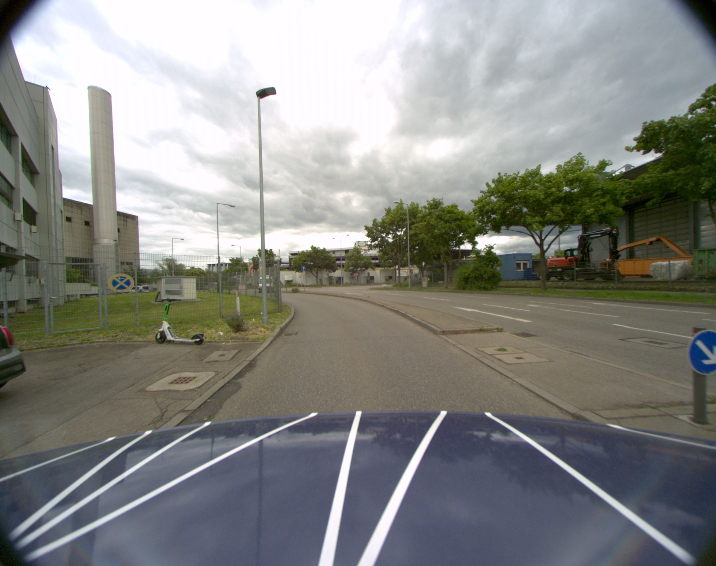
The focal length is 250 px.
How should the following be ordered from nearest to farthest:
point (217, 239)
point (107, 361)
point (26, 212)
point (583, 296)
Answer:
point (107, 361), point (583, 296), point (26, 212), point (217, 239)

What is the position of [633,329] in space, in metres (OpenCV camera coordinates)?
(7.77, 1.25, 7.13)

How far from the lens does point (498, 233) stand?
67.4ft

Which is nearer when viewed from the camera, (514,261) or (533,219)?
(533,219)

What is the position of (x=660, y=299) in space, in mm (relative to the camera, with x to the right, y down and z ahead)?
(14567, 650, 12166)

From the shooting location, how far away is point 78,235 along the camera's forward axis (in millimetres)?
77915

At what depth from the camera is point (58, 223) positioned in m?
24.5

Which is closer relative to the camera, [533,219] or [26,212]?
[533,219]

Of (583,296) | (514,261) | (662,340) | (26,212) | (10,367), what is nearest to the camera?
(10,367)

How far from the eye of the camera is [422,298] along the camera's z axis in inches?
752

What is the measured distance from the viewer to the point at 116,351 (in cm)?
621

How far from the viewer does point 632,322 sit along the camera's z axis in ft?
27.0

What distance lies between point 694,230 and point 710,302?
64.7 feet

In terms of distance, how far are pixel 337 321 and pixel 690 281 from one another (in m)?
23.7

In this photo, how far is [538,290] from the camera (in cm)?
1854

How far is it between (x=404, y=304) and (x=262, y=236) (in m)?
9.87

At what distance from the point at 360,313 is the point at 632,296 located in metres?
14.4

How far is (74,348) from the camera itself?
20.7ft

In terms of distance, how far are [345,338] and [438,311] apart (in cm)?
640

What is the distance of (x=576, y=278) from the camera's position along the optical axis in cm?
2151

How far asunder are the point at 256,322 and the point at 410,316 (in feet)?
20.2

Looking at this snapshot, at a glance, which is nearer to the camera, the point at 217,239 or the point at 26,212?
the point at 26,212

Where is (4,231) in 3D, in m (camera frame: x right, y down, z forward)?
(-20.29, -3.08, 14.38)
